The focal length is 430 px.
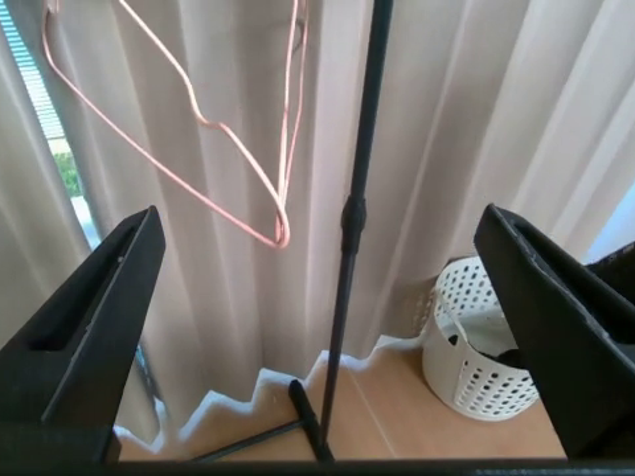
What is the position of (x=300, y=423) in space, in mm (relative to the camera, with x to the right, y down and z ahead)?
(-48, 522, 1216)

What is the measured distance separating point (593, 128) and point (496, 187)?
250 mm

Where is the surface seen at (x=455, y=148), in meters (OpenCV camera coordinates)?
(0.291, -0.190, 0.937)

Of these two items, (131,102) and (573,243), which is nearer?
(131,102)

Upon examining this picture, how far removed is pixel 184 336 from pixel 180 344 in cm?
2.0

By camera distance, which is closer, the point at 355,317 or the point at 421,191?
the point at 421,191

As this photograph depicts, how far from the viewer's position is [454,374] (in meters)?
1.168

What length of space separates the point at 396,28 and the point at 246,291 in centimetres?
60.7

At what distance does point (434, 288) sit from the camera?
123.0 cm

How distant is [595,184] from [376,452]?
95.2 centimetres

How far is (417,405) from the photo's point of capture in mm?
1297

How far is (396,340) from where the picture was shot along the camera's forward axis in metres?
1.435

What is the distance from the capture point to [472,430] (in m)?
1.252

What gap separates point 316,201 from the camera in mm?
849

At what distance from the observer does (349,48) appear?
0.710 metres

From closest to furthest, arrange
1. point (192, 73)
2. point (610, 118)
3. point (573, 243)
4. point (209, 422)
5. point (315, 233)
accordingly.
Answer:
point (192, 73) < point (315, 233) < point (610, 118) < point (209, 422) < point (573, 243)

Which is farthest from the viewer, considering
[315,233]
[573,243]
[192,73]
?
[573,243]

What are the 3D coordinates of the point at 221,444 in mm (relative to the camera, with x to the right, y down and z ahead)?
(-265, 570, 1175)

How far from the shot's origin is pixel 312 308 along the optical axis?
110.4 cm

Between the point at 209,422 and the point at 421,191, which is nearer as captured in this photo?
the point at 421,191

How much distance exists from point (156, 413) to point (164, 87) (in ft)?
2.766

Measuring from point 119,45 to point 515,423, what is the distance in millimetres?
1354

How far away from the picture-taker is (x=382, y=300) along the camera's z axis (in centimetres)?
118.0
